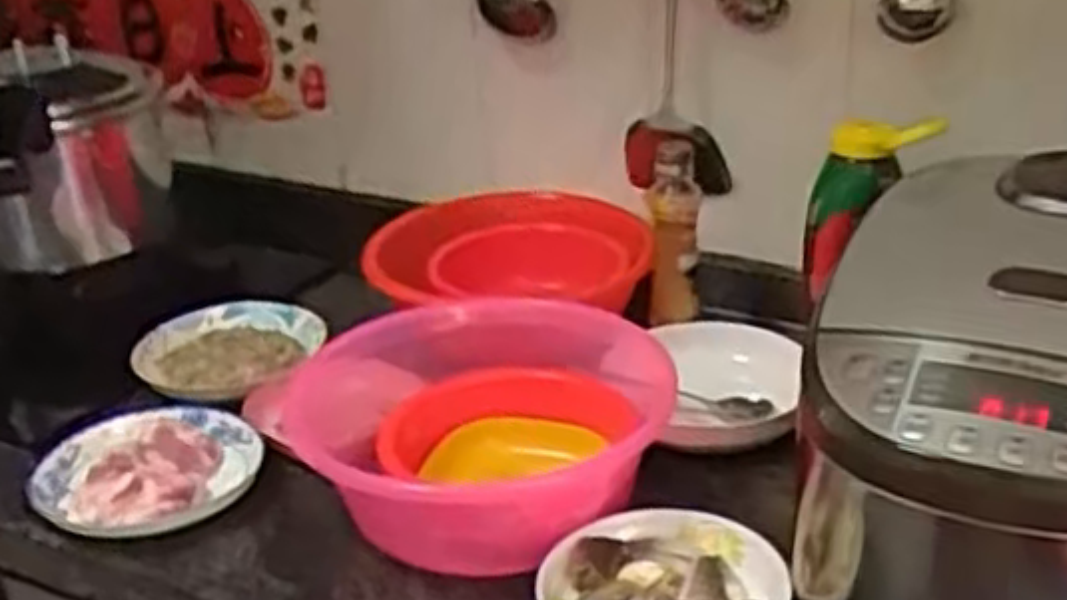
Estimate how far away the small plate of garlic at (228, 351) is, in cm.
115.4
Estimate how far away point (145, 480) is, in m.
0.97
